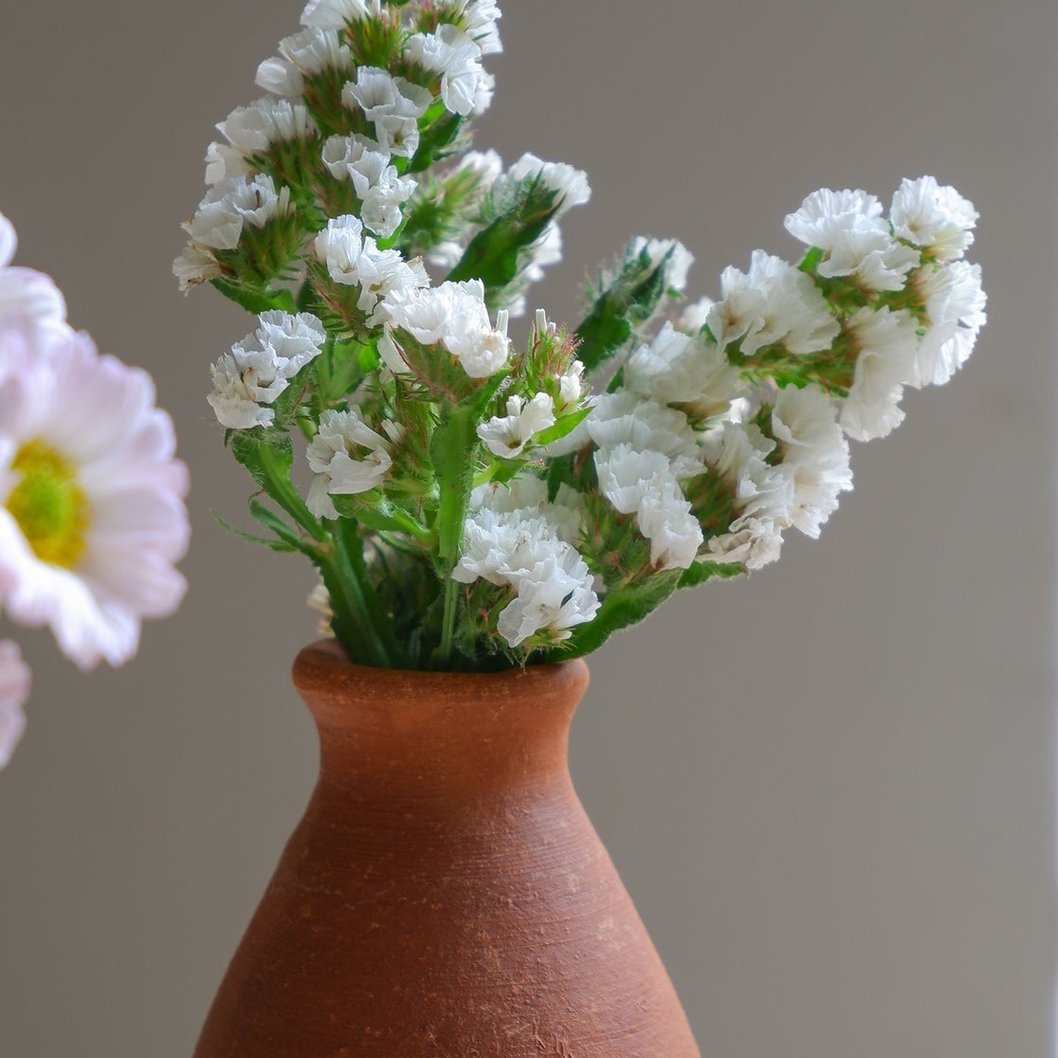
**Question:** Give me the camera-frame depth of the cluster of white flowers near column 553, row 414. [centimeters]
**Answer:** 45.1cm.

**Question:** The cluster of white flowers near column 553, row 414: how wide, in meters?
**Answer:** 0.119m.

